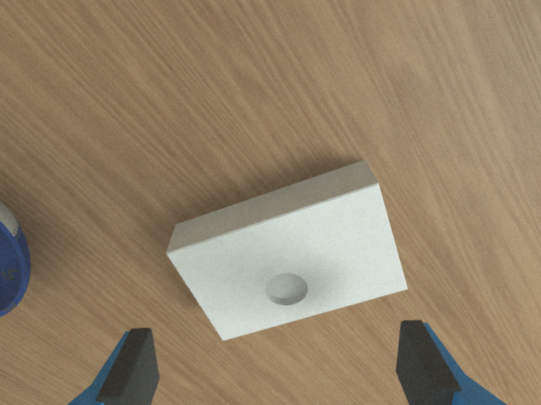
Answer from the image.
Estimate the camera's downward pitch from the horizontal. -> 60°
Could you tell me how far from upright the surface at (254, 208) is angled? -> 0°
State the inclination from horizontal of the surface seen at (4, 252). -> 0°
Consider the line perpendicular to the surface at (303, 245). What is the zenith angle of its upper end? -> 0°
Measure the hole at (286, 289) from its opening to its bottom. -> 0.004 m
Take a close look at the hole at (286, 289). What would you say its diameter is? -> 0.017 m
